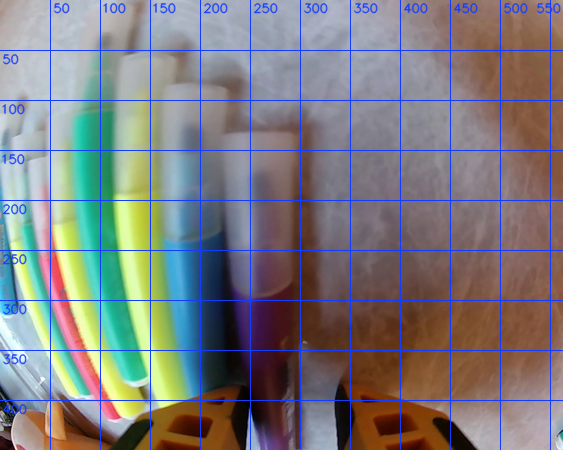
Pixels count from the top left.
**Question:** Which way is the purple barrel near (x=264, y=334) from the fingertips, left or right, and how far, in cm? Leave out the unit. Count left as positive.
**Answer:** 0.7

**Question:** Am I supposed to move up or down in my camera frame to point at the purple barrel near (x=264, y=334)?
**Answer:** up

